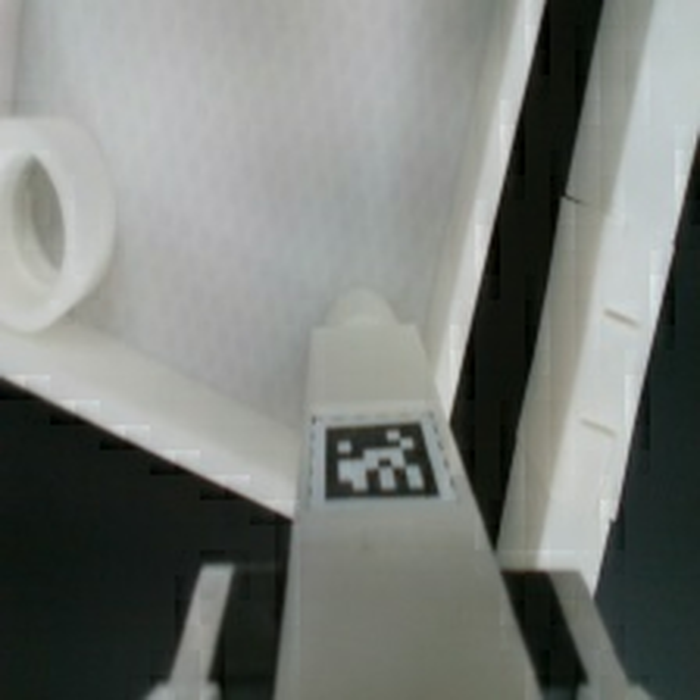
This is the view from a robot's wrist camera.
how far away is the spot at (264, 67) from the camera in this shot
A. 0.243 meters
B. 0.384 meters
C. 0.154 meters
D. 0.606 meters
C. 0.154 meters
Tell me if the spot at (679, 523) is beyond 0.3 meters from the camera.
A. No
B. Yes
A. No
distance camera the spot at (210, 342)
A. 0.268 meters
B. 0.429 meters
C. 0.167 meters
C. 0.167 meters
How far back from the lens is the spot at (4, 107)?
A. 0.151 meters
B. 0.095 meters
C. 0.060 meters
A. 0.151 meters
